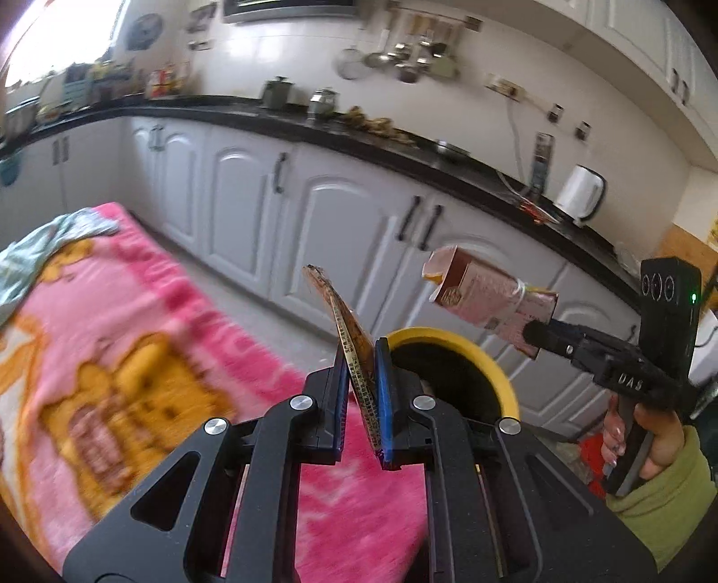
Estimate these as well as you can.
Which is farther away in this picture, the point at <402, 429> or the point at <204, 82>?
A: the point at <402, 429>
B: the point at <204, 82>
B
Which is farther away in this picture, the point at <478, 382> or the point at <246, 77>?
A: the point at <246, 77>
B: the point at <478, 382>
A
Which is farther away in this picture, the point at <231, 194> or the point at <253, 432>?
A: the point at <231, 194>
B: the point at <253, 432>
A
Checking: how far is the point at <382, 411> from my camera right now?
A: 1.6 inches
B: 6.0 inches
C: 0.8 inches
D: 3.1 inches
D
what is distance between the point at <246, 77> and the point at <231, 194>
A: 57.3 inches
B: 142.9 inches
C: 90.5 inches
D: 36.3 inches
D
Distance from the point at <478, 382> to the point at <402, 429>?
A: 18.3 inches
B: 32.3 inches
A
